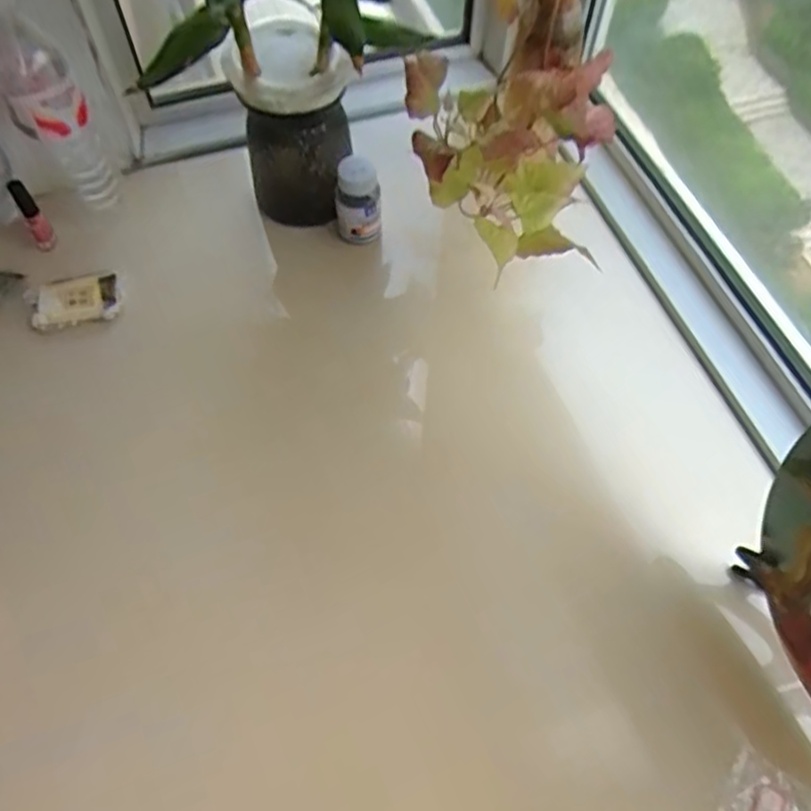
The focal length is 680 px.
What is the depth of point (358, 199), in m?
0.646
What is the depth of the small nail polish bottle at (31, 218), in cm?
66.6
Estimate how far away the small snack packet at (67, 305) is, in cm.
64.4
